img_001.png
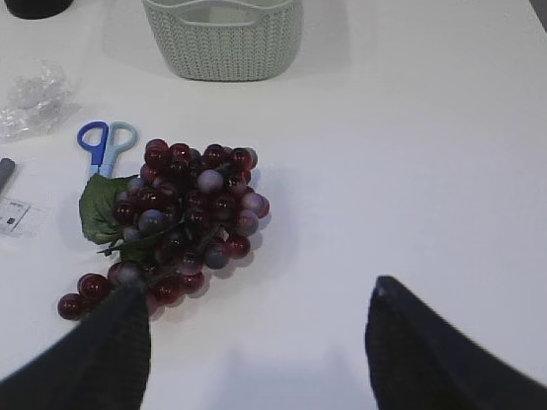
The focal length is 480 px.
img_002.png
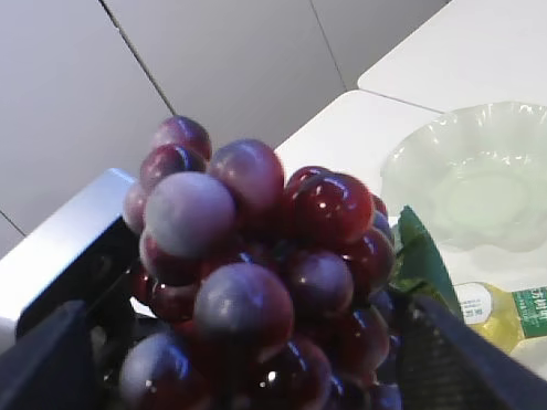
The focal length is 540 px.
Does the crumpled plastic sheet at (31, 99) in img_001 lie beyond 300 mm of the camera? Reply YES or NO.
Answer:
YES
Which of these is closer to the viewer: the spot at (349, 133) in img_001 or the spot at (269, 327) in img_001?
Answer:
The spot at (269, 327) in img_001, I think.
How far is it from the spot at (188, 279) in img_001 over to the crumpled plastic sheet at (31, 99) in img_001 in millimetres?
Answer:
Estimated: 277 mm.
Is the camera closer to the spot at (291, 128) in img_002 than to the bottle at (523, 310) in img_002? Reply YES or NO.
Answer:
NO
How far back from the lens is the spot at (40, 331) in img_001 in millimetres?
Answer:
About 348 mm from the camera.
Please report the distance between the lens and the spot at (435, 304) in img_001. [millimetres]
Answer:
About 366 mm.
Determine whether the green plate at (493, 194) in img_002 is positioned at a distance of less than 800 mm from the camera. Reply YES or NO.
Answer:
YES
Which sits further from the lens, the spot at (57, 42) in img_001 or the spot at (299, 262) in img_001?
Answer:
The spot at (57, 42) in img_001, I'd say.
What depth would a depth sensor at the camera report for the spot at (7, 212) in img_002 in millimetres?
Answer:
It's about 1158 mm away.
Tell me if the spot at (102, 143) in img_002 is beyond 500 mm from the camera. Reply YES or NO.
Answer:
YES
